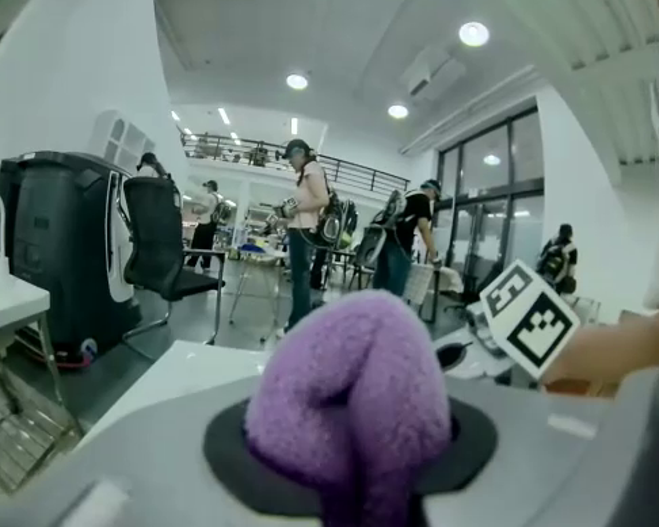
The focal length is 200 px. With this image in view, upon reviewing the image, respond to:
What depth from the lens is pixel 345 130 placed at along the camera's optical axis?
5935mm

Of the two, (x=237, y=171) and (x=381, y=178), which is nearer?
(x=237, y=171)

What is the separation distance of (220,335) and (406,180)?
22.985 ft

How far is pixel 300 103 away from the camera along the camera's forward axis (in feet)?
17.681

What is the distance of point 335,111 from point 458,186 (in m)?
4.404

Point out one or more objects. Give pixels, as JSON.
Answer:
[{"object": "cloth", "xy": [351, 394]}]

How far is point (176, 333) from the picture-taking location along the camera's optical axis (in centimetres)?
128.6

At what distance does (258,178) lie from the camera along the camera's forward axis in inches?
213.85

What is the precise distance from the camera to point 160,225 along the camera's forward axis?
0.884m

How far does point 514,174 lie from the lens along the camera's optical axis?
130.42 inches

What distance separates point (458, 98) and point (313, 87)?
4.178 m

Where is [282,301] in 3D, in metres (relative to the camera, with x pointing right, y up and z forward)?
(-0.604, -0.489, 2.588)

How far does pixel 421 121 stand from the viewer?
5499 millimetres

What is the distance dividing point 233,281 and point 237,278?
0.204 meters

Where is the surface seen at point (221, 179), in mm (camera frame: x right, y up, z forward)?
(-3157, 2440, 5382)

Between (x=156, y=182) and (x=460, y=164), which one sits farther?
(x=460, y=164)

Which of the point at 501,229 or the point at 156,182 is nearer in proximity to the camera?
the point at 156,182

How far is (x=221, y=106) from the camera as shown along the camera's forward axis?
522.9 centimetres
